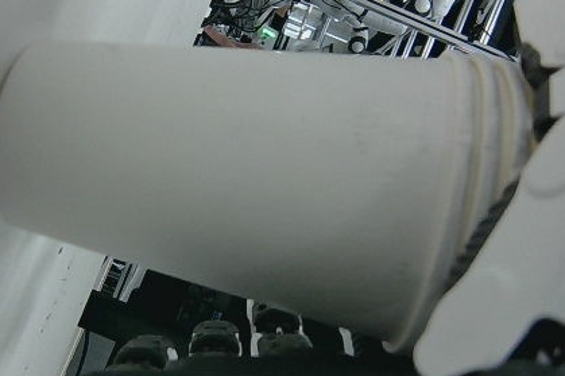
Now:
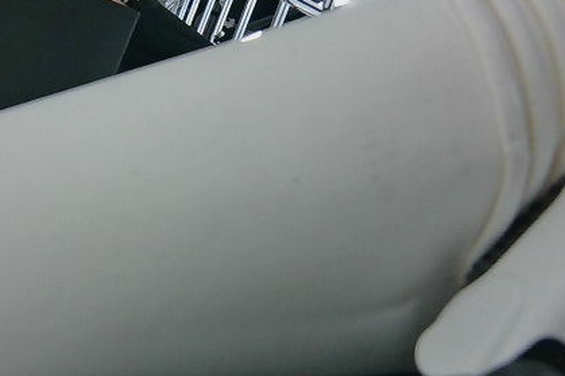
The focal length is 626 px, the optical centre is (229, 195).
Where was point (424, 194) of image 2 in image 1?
out of view
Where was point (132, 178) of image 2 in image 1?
out of view
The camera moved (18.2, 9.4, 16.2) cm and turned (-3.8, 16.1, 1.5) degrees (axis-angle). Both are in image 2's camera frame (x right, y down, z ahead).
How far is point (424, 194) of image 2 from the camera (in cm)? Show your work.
In image 1: out of view, so can't triangulate
Depth by eye ≈ 10.5 cm
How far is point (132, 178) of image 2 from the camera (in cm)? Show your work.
In image 1: out of view, so can't triangulate
Depth by eye ≈ 10.8 cm
